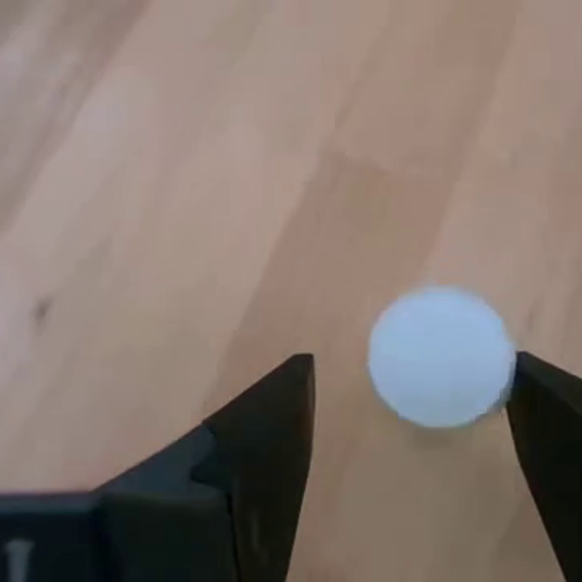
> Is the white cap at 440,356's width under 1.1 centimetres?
No.
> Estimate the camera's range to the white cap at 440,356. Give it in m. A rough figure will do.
~0.09 metres.
